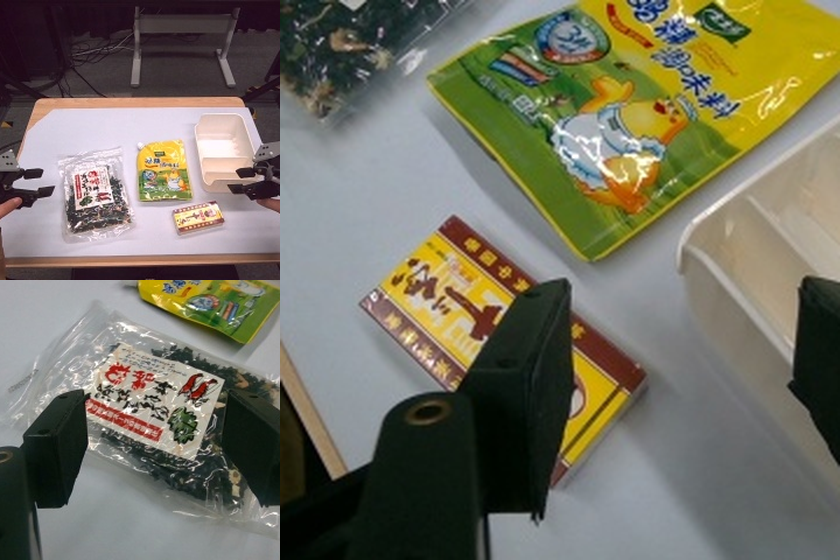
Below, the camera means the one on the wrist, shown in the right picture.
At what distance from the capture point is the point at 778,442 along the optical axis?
20.4 centimetres

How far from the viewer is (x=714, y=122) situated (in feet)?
0.844

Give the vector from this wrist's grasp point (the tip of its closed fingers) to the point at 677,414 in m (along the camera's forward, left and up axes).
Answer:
(0.108, -0.025, -0.050)

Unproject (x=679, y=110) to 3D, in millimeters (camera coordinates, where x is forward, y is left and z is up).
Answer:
(259, -63, 89)

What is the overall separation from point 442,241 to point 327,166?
106mm

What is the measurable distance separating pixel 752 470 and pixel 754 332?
3.62 inches

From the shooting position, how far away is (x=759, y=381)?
17.6 centimetres

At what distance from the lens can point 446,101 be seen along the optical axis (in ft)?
0.923

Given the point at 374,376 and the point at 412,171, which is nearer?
the point at 374,376

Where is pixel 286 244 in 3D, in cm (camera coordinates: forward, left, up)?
(29.1, 14.2, 1.9)

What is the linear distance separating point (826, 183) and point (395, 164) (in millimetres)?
227

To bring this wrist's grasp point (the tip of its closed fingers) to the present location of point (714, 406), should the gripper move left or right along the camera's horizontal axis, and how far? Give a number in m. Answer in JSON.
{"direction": "right", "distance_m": 0.042}

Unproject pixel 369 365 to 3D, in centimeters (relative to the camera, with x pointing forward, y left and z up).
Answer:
(25.6, 8.8, -4.0)

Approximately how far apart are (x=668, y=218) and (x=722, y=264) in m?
0.049

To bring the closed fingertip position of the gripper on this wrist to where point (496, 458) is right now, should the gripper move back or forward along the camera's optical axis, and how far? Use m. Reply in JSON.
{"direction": "back", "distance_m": 0.034}

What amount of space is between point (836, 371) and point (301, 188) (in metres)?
0.299

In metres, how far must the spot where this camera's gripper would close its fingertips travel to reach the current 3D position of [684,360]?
0.124

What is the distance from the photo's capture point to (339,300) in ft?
0.894

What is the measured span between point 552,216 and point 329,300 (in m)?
0.120

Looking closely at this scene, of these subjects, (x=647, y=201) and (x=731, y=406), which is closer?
(x=731, y=406)

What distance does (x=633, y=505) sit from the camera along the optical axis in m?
0.208

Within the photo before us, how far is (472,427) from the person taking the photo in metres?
0.067

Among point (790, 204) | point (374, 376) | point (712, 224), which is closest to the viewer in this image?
point (712, 224)

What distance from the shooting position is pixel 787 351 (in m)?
0.131

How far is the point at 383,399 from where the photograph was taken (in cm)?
24.8

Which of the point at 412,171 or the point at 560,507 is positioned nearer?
the point at 560,507

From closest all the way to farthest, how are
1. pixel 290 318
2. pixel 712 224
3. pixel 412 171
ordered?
pixel 712 224
pixel 290 318
pixel 412 171
